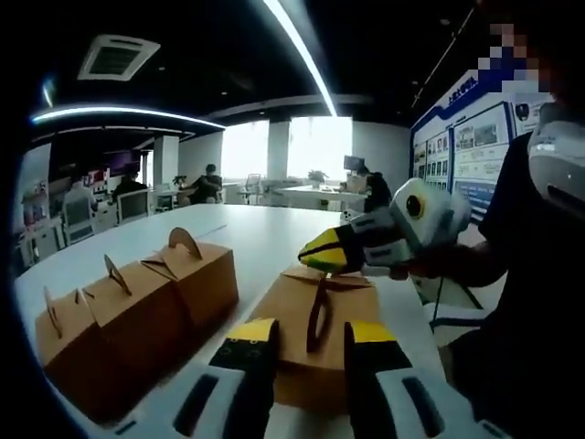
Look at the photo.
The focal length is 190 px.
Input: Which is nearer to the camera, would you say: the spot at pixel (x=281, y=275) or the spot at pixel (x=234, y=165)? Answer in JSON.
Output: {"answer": "spot at pixel (x=281, y=275)"}
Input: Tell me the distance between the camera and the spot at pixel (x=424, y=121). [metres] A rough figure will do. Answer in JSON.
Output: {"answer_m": 2.4}
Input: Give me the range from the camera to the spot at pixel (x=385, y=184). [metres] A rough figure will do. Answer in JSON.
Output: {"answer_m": 2.9}
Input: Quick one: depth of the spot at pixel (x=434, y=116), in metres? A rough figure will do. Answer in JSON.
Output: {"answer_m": 2.0}
